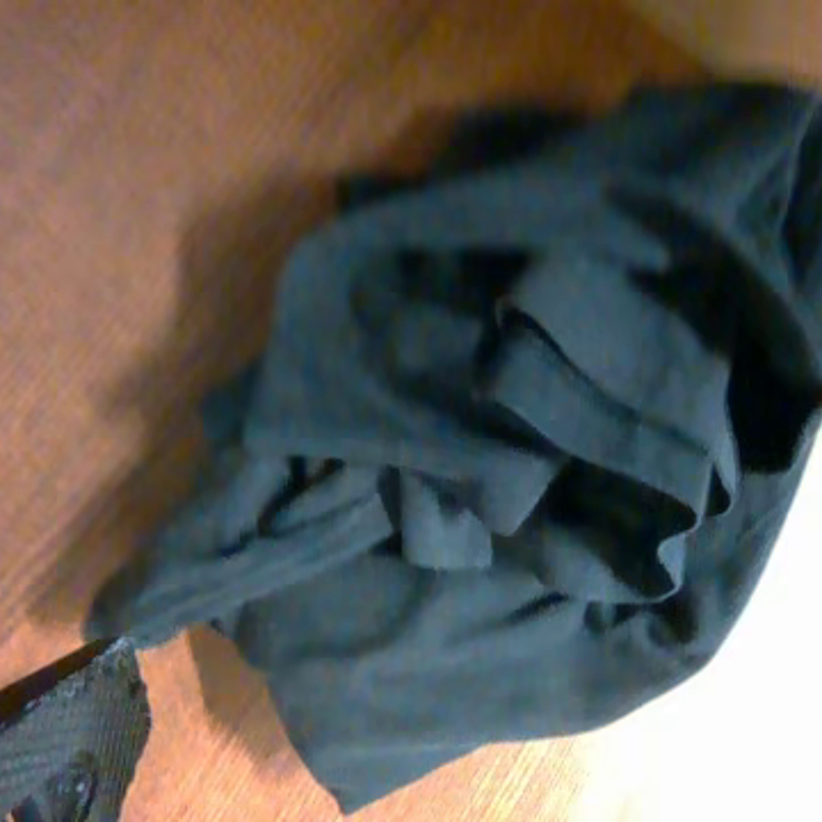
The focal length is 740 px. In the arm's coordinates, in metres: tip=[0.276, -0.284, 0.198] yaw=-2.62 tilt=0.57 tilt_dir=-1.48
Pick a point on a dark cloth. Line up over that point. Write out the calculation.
Dark cloth: pixel (466, 544)
Where the gripper would land: (367, 548)
Error right in the picture ≈ 0.033 m
Error up in the picture ≈ 0.002 m
Picture right, in the arm's axes = (cos(yaw), sin(yaw)) = (cos(-2.62), sin(-2.62)) = (-0.867, -0.498)
Picture up, in the arm's axes = (-sin(yaw), cos(yaw)) = (0.498, -0.867)
Move = error right × picture right + error up × picture up = 0.033 × (-0.867, -0.498) + 0.002 × (0.498, -0.867) = (-0.028, -0.018) m
Goal = tip + move = (0.276, -0.284) + (-0.028, -0.018) = (0.248, -0.302) m
Distance to move = √((-0.028)² + (-0.018)²) = 0.033 m
Lined up before moving (within 0.02 m)? 0.033 ≥ 0.02, so no
